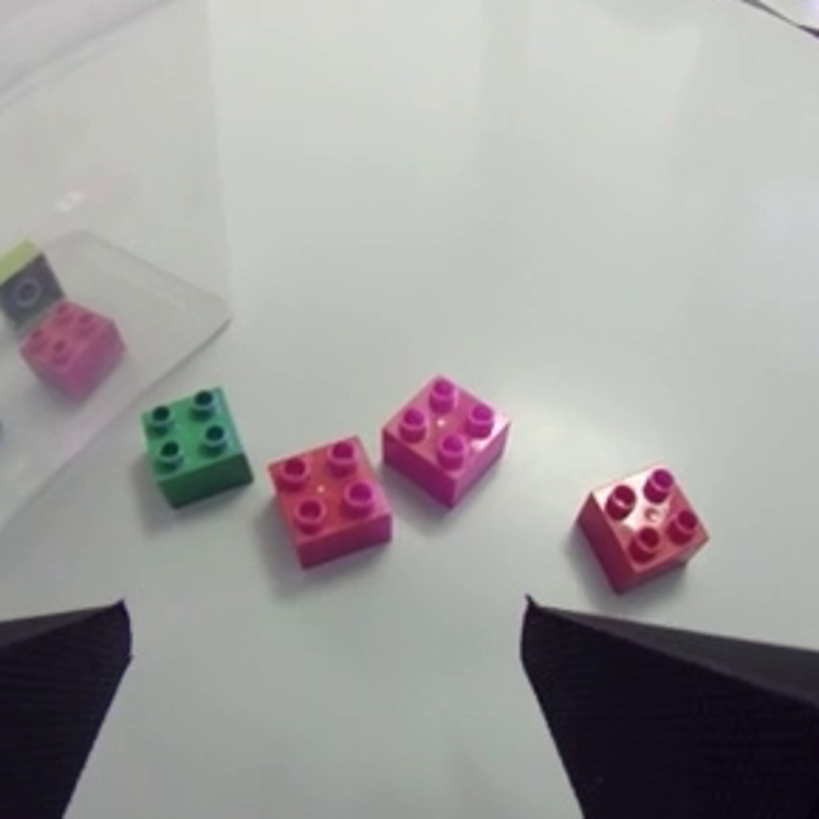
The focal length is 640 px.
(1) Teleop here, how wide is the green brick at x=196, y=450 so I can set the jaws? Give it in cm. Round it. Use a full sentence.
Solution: The green brick at x=196, y=450 has a width of 3 cm.
